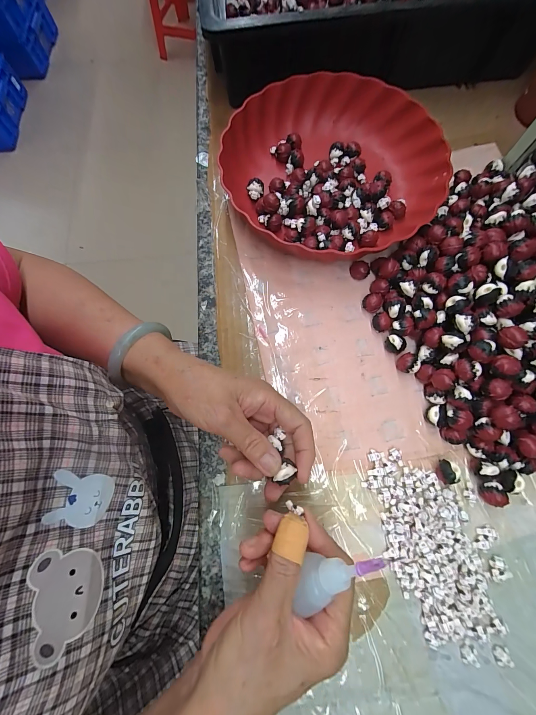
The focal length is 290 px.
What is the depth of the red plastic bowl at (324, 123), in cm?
34.0
